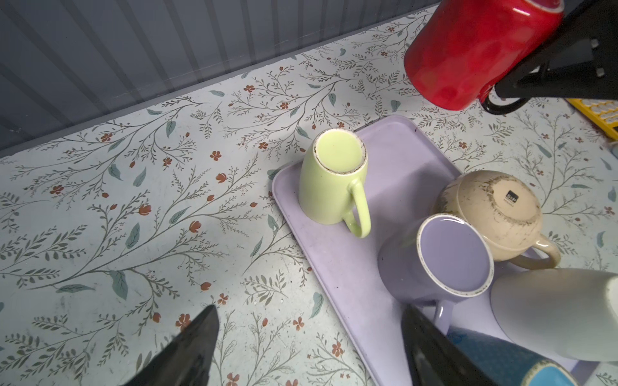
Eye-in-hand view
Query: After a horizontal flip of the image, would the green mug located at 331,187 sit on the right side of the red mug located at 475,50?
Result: Yes.
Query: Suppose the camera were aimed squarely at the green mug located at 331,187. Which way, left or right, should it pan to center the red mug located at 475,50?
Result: Right.
